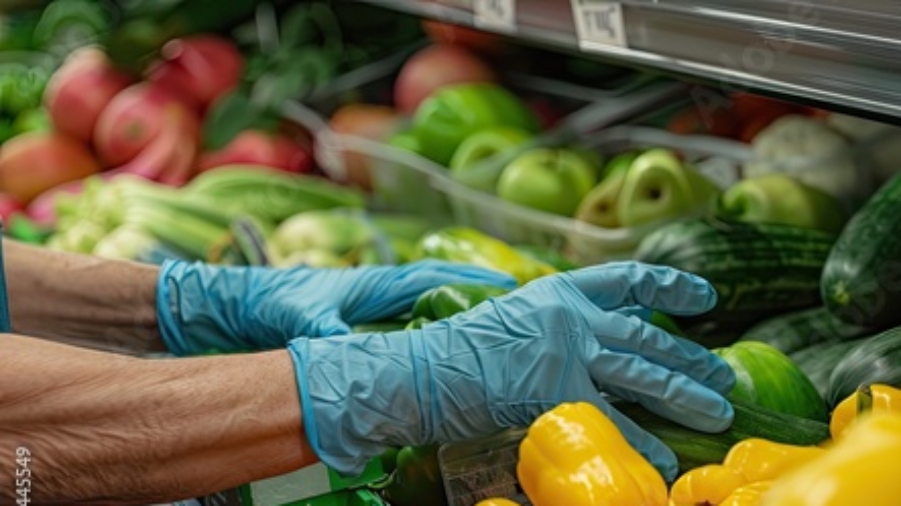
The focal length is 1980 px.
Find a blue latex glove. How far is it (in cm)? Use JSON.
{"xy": [517, 368], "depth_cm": 105.4}
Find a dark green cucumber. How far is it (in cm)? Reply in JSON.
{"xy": [725, 439], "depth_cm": 104.9}
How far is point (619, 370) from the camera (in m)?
1.055
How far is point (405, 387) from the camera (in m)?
1.040
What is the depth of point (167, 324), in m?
1.333
